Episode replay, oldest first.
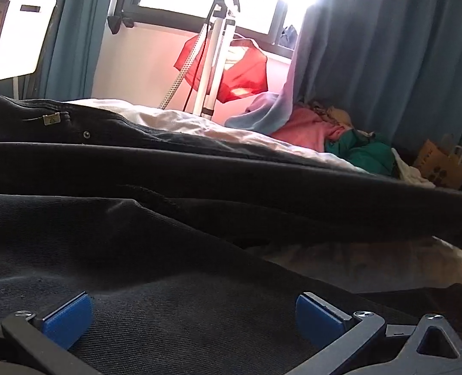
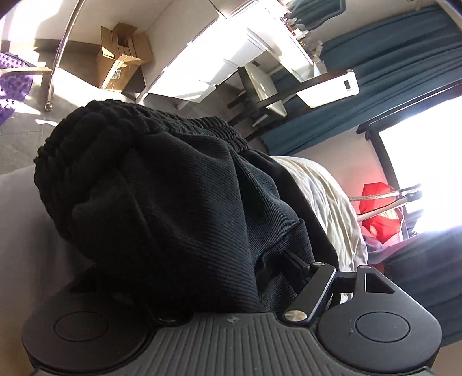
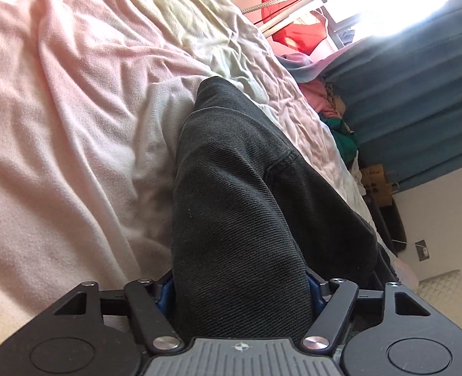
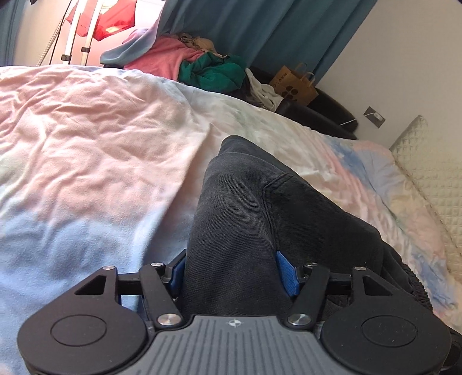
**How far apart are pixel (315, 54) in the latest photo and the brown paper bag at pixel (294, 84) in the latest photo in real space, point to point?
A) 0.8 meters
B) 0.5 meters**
B) 0.5 meters

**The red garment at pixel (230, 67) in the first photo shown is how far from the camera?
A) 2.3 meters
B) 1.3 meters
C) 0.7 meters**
B) 1.3 meters

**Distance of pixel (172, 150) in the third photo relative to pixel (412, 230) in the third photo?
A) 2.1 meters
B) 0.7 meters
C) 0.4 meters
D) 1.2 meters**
A) 2.1 meters

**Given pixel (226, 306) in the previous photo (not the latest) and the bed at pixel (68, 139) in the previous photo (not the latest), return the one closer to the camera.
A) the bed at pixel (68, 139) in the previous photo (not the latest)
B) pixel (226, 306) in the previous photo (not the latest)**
B) pixel (226, 306) in the previous photo (not the latest)

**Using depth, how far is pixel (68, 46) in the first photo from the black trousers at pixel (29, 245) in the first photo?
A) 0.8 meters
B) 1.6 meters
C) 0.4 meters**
B) 1.6 meters

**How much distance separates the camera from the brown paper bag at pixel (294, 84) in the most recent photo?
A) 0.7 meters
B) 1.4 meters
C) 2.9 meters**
B) 1.4 meters

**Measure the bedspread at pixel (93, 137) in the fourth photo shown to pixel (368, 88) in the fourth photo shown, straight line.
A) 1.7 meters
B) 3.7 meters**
A) 1.7 meters

